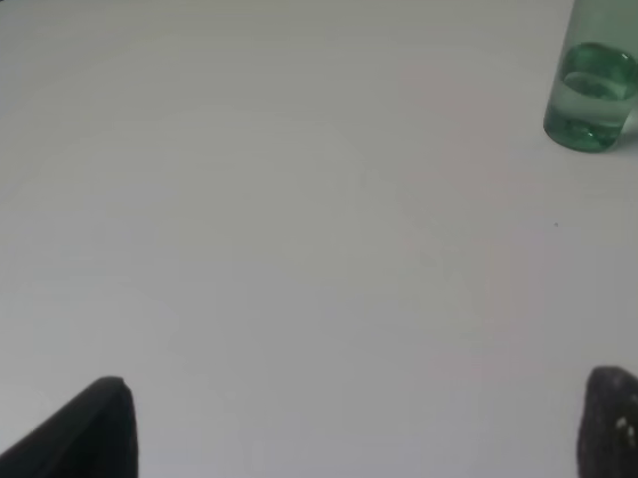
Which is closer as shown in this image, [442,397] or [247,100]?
[442,397]

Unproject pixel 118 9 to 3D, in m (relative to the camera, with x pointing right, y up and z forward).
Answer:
(-0.176, 0.201, 0.611)

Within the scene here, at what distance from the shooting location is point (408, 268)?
1.434 ft

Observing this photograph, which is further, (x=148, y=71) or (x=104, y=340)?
(x=148, y=71)

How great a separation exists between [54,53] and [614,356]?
47.6cm

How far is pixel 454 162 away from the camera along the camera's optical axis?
0.497m

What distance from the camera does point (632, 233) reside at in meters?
0.458

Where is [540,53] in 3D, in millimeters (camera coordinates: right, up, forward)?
(183, 154, 575)

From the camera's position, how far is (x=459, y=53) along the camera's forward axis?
57.5cm

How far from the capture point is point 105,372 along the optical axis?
391 millimetres

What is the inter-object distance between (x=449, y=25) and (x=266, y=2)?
16.3 cm

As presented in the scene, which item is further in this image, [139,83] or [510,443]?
[139,83]

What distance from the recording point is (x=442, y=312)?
41.7cm

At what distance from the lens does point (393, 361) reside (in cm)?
39.6

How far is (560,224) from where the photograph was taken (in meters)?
0.462

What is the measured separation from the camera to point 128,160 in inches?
19.57

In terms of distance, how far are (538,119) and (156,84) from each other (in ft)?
0.973

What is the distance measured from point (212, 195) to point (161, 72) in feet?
0.470

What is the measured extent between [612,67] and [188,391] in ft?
1.081

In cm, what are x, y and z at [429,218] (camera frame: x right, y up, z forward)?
(7.4, 1.4, 46.4)

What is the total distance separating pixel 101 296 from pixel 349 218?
0.165m
